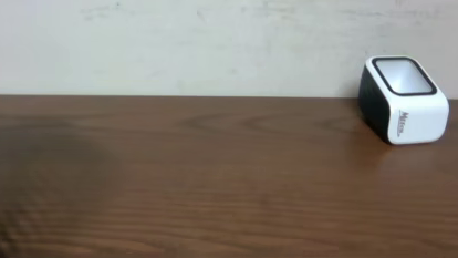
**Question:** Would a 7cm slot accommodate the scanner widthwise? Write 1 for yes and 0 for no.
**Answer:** 0

